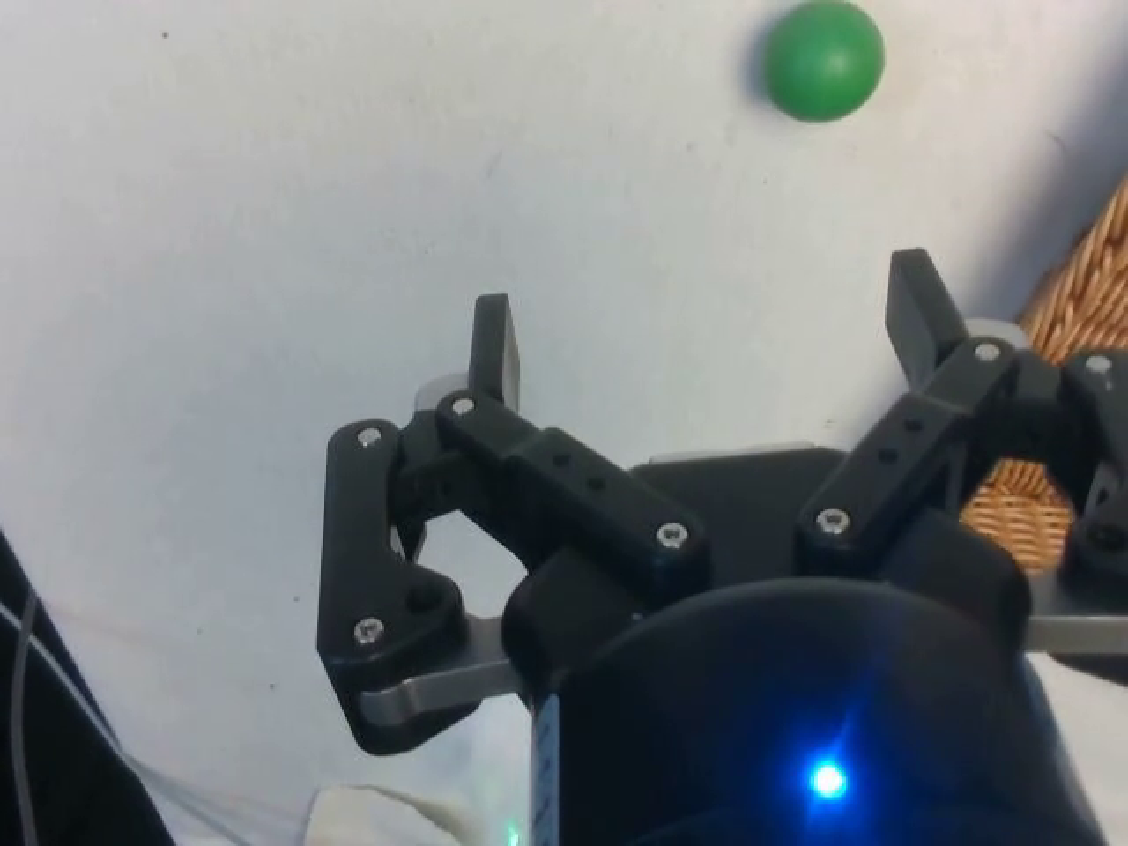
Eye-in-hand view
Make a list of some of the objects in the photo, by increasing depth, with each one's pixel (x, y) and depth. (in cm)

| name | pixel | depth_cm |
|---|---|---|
| green ball | [823, 59] | 37.6 |
| brown wicker basket | [1083, 304] | 41.0 |

